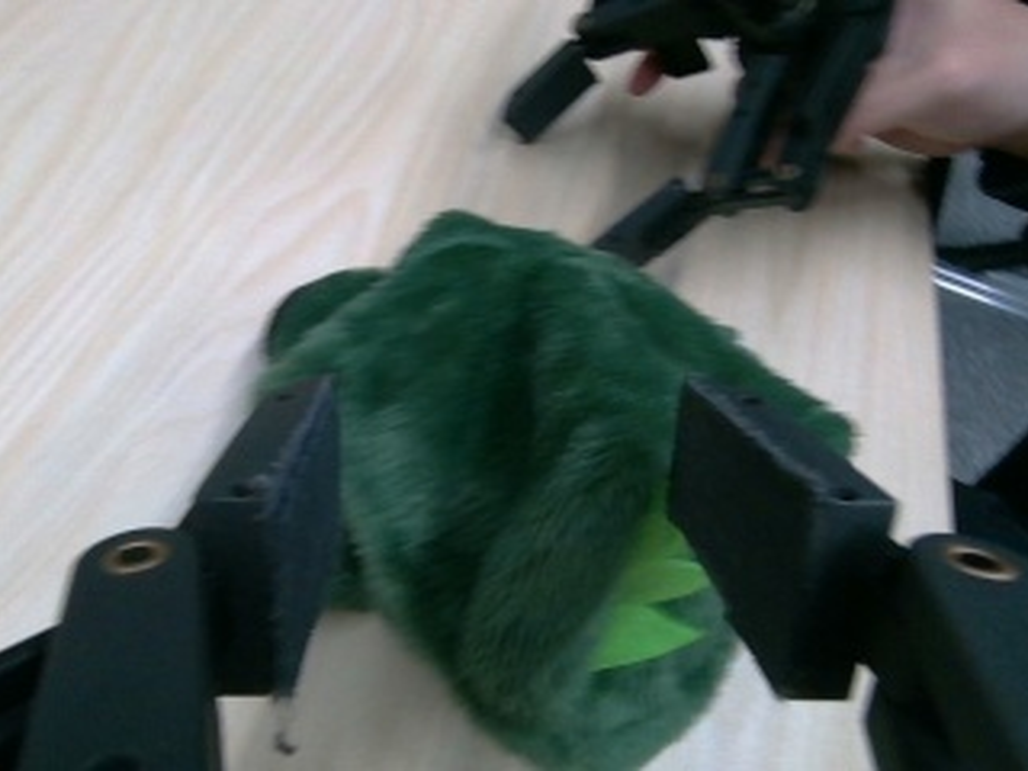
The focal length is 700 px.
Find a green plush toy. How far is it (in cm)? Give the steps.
Location: (509, 351)
Edge pixels: (399, 631), (659, 288)
Apparent size = sqrt((659 - 399)**2 + (631 - 288)**2) = 430 px
Physical size ~ 10.1 cm
Distance from the camera = focal length * physical size / apparent size = 700 * 10.1 / 430 = 16.4 cm
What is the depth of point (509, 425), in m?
0.162
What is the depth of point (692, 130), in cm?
32.9
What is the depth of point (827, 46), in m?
0.222
